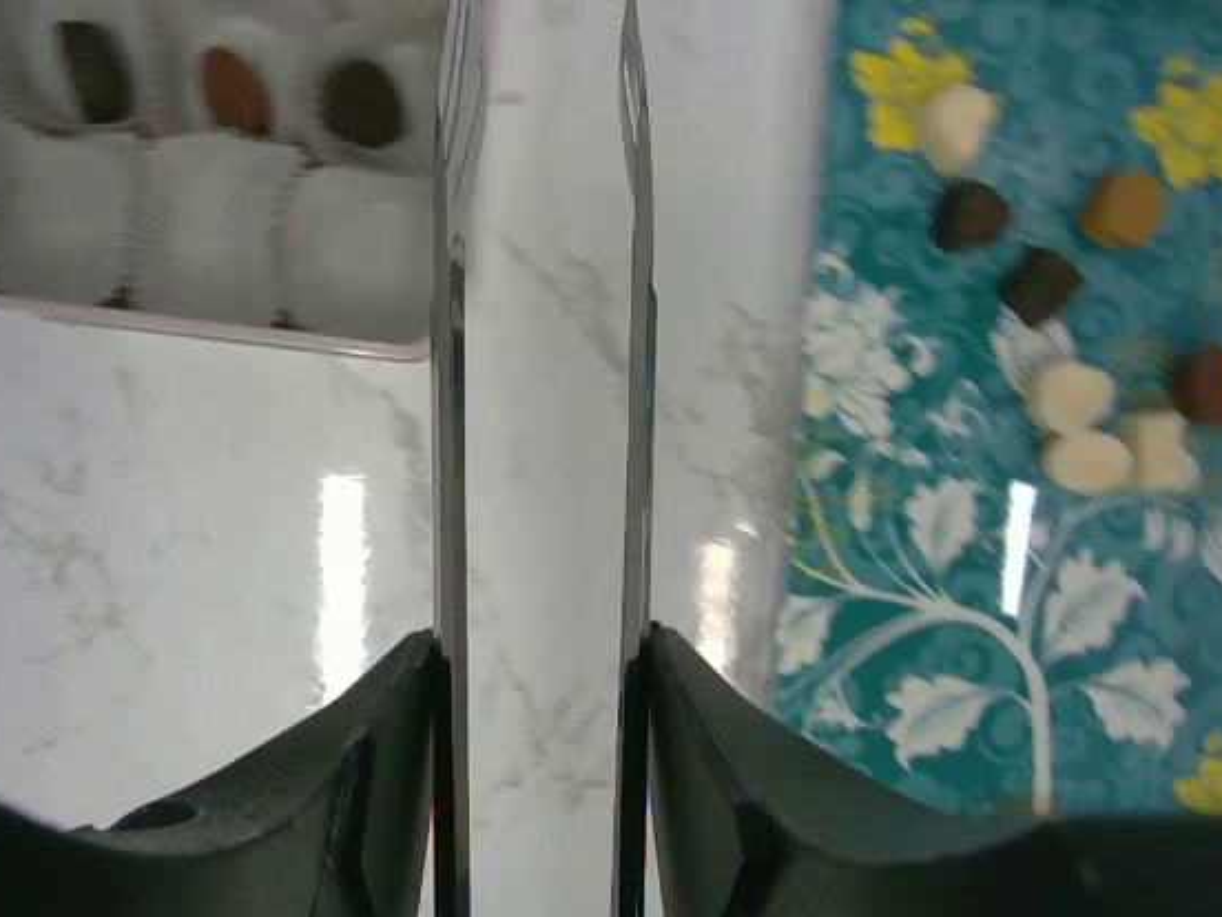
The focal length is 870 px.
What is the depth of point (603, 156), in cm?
36.3
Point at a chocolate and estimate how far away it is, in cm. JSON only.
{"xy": [1046, 282], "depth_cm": 36.7}
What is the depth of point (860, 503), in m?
0.39
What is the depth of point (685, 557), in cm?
39.0
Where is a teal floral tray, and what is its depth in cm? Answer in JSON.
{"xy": [1001, 641], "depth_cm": 40.5}
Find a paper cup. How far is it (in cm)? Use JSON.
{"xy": [355, 233], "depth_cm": 34.8}
